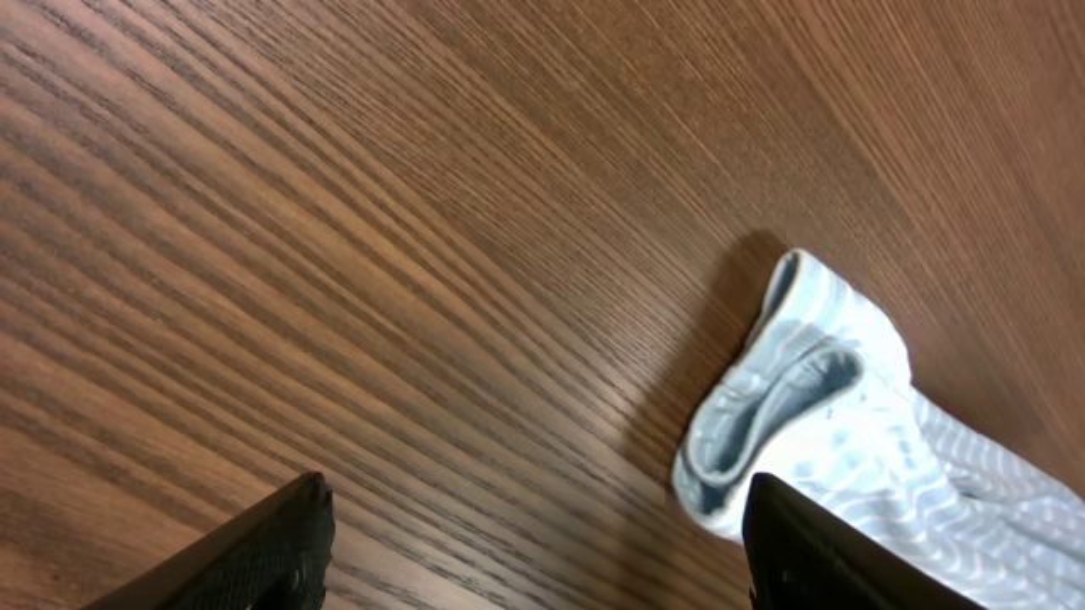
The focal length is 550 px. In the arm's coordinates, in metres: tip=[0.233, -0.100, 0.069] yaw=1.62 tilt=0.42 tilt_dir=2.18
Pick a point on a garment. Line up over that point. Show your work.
Garment: at (816, 415)
Going straight down, the gripper lands at: (446, 353)
Offset right in the picture ≈ 0.137 m
Offset up in the picture ≈ -0.035 m
Picture right, in the arm's axes = (cos(yaw), sin(yaw)) = (cos(1.62), sin(1.62)) = (-0.049, 0.999)
Picture up, in the arm's axes = (-sin(yaw), cos(yaw)) = (-0.999, -0.049)
Move = offset right × picture right + offset up × picture up = 0.137 × (-0.049, 0.999) + (-0.035) × (-0.999, -0.049) = (0.028, 0.139) m
Goal = tip + move = (0.233, -0.100) + (0.028, 0.139) = (0.261, 0.039) m
Distance to move = √(0.028² + 0.139²) = 0.142 m
Lined up already (within 0.02 m)? 0.142 ≥ 0.02, so no
